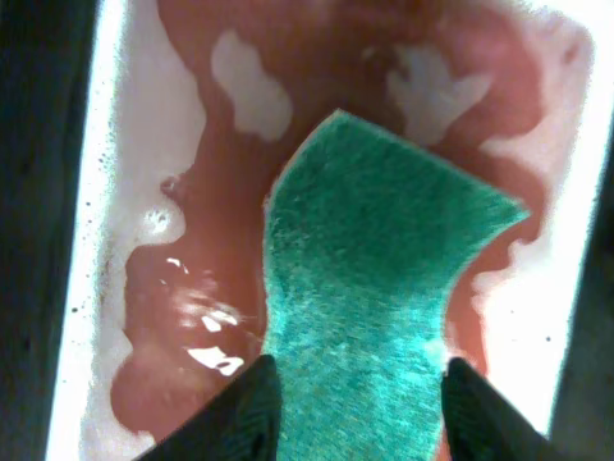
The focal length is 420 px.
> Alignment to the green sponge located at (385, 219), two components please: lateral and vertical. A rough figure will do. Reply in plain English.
The lateral and vertical move bringing the gripper in line with the green sponge located at (385, 219) is 8 mm right and 21 mm up.
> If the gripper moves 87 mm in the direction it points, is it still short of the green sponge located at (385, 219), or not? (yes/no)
no
